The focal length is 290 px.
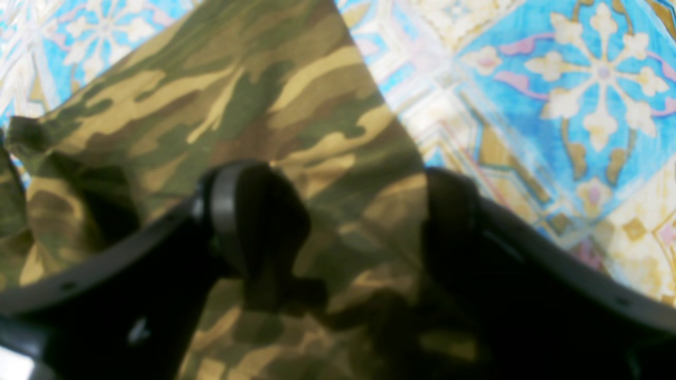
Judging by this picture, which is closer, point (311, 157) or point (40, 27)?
point (311, 157)

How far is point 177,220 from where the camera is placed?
76mm

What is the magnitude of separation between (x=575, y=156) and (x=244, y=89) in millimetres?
136

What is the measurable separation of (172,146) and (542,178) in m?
0.156

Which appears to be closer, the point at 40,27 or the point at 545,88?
the point at 545,88

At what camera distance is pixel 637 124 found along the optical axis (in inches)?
4.29

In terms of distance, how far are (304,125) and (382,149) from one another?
32 mm

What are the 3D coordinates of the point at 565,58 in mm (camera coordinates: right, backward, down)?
(91, -115, -53)

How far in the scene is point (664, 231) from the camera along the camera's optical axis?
4.16 inches

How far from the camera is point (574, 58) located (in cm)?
11.4

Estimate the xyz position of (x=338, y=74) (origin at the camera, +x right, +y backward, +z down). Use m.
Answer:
(0.000, -0.124, -0.049)

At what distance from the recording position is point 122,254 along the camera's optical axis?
0.062 meters

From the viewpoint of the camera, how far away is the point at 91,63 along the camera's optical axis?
15.8 cm

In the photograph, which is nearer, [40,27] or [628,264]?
[628,264]

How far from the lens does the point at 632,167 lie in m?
0.108

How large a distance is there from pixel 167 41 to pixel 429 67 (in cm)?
13.3

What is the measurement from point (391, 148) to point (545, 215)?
66 mm

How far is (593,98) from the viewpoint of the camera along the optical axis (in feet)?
0.368

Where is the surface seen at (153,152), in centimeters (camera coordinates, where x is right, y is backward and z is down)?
(-8.3, -12.9, -1.7)

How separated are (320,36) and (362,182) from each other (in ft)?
0.250

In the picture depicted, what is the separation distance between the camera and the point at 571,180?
0.112m
